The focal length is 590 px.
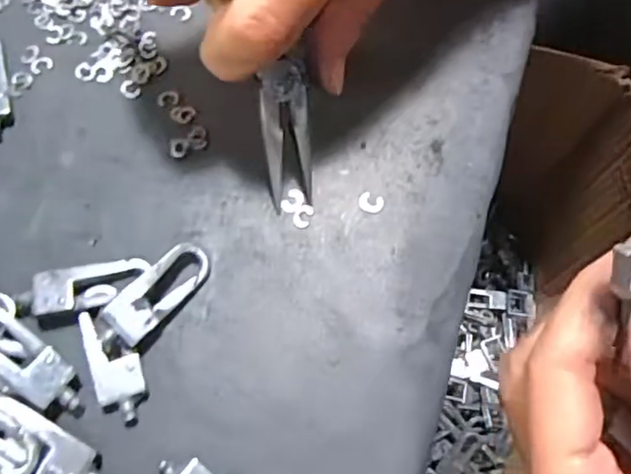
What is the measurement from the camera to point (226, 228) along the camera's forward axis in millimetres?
206

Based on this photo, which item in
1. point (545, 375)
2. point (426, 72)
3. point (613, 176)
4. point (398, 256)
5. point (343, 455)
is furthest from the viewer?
point (613, 176)

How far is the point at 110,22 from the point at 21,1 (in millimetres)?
37

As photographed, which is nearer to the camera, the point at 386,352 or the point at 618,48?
the point at 386,352

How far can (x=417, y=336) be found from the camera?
0.20 meters

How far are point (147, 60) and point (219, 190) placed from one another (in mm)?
61

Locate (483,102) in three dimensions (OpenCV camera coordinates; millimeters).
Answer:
(65, -52, 230)

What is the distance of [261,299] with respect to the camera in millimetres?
199

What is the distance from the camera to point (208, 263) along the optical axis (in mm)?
200

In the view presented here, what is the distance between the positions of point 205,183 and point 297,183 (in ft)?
0.11

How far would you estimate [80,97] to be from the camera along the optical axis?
220mm

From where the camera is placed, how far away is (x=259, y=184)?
0.695 ft

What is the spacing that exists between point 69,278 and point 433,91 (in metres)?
0.15

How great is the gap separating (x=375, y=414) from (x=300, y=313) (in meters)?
0.04

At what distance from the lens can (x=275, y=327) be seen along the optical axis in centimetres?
19.7

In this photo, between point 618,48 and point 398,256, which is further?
point 618,48

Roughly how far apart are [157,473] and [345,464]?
5.7 centimetres

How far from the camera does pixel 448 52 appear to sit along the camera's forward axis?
23.5 centimetres

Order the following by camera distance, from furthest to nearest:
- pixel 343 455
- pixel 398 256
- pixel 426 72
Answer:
pixel 426 72 > pixel 398 256 > pixel 343 455

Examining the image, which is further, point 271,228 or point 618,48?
point 618,48

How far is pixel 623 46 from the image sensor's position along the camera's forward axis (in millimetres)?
369

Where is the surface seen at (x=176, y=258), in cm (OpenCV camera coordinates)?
(-4.6, 0.7, 19.4)

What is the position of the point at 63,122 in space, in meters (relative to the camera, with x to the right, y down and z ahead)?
(-0.094, -0.042, 0.216)
